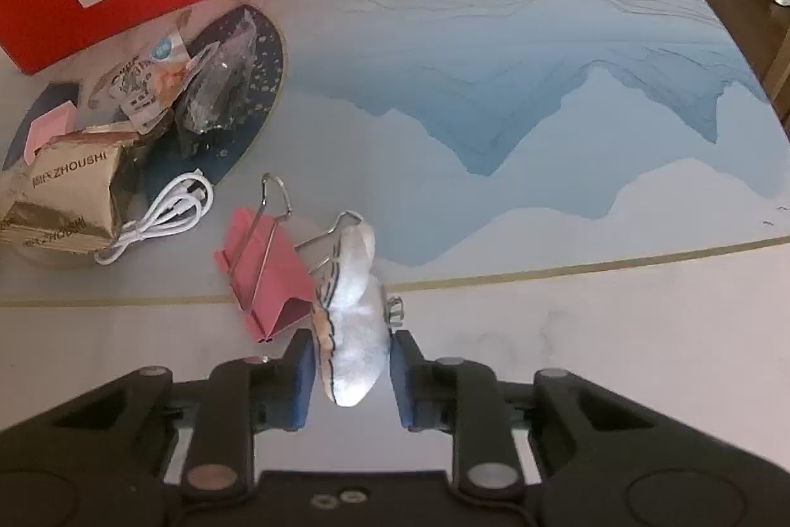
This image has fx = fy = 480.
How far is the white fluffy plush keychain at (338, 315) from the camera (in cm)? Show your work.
True size ≈ 2.0 cm
Opposite edges: (313, 319), (386, 310)
Size in the image = √((386 − 313)² + (319 − 310)²) = 74 px
Depth = focal length × true size ÷ size in the image = 480 × 2.0 ÷ 74 = 13.0 cm
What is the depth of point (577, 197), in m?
0.20
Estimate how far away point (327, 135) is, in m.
0.25
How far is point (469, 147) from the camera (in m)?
0.23
